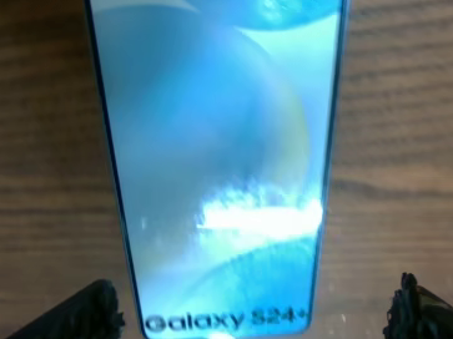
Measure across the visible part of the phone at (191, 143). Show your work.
Real span ≈ 7.4 cm
Edge pixels: (109, 145), (330, 141)
Span in the image = √((330 - 109)² + (145 - 141)²) = 221 px
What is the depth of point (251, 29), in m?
0.119
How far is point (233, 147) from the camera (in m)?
0.137
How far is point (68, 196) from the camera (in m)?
0.148
